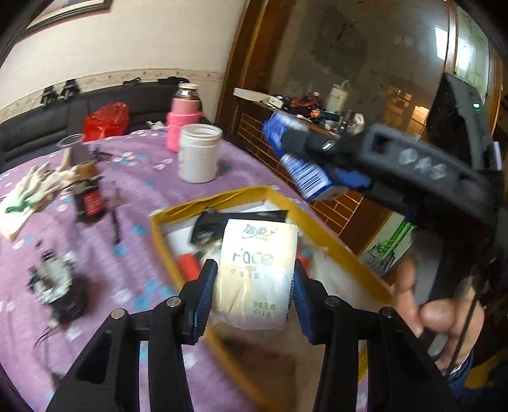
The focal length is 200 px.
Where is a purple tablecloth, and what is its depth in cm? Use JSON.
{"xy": [133, 196], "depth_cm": 31.0}
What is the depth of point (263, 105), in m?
1.073
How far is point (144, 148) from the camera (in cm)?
45.9
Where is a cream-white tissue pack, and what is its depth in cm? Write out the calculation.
Pixel: (257, 269)
Opposite edges: (218, 268), (292, 278)
Apparent span = √((292 − 218)² + (278 − 268)²) = 75 px
Real span ≈ 4.3 cm
Distance = focal length × real span / apparent span = 200 × 4.3 / 75 = 11.5 cm
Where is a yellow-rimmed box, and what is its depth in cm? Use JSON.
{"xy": [333, 240], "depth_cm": 30.1}
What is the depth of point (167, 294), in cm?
19.8
